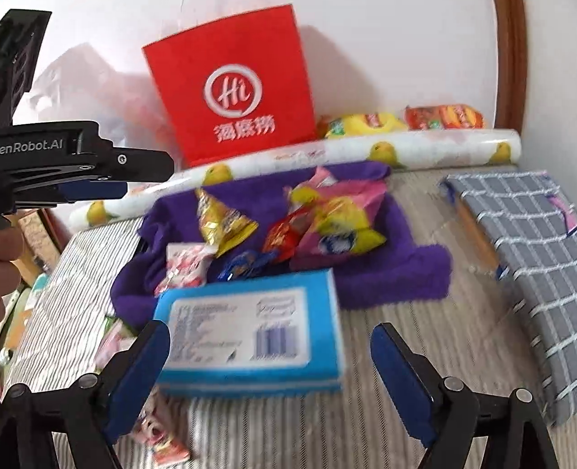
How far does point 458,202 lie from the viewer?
322 millimetres

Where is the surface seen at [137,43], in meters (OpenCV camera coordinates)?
(-0.286, -0.381, 0.391)

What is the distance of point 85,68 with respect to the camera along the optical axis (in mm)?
291

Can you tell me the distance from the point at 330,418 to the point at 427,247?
0.178 meters

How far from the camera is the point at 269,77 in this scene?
0.359 meters

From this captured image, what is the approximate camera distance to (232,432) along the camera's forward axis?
0.187 meters

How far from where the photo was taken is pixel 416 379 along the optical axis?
0.073 metres

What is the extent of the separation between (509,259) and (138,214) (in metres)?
0.540

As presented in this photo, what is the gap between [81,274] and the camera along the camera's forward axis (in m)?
0.370

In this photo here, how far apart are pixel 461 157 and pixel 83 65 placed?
0.626m

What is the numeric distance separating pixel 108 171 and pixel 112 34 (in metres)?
0.517

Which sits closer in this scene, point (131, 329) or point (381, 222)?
point (131, 329)

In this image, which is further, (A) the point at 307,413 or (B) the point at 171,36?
(B) the point at 171,36

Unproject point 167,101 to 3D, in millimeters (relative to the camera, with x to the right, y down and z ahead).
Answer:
(-185, -211, 372)

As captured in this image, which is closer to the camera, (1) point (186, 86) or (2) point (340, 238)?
(2) point (340, 238)

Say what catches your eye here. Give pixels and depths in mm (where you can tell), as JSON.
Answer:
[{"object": "grey checked cushion", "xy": [545, 266]}, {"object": "white label", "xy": [250, 339], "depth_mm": 190}, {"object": "grey-and-white striped bed", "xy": [287, 461], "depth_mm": 164}]

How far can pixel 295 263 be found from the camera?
0.954ft

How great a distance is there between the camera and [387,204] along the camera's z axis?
31.2 centimetres
